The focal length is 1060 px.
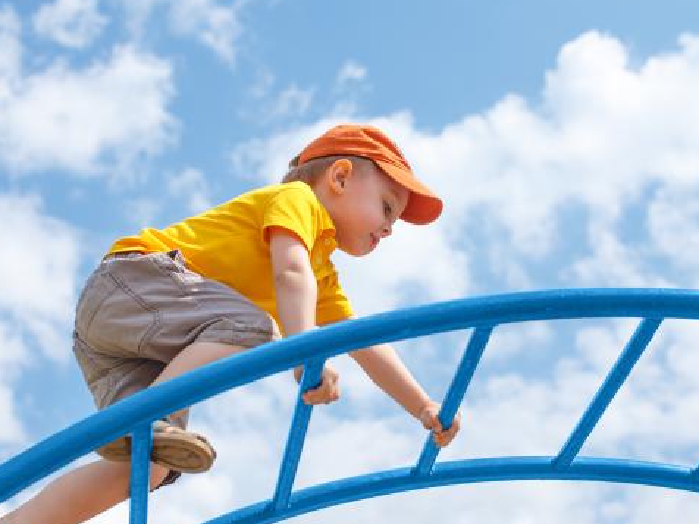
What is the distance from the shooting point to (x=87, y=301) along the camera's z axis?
2.36 meters

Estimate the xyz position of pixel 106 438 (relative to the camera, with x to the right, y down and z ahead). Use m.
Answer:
(-0.42, 0.30, 1.84)

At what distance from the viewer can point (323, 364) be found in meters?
1.96

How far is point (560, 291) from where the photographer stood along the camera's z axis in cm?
201

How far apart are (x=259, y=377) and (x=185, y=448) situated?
207 millimetres

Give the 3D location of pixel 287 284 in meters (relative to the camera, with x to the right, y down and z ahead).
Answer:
(-0.13, 0.04, 2.16)

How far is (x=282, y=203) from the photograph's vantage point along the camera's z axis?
233cm

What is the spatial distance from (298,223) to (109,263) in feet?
1.46

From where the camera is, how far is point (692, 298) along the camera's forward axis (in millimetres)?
2060

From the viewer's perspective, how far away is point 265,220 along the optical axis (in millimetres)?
2289

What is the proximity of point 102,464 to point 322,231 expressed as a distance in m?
0.73

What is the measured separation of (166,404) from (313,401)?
288 mm

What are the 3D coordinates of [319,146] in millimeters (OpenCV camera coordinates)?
(-78, -302, 2751)

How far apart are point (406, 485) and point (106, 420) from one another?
2.62 feet

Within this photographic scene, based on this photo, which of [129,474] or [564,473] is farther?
[564,473]

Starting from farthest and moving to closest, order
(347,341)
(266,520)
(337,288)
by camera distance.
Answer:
1. (337,288)
2. (266,520)
3. (347,341)

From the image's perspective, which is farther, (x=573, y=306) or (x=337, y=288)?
(x=337, y=288)

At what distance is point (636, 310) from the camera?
203cm

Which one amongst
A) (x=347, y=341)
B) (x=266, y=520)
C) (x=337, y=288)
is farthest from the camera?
(x=337, y=288)

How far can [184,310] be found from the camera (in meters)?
2.24

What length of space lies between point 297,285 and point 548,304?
1.68 ft

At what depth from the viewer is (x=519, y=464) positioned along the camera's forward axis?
7.91ft
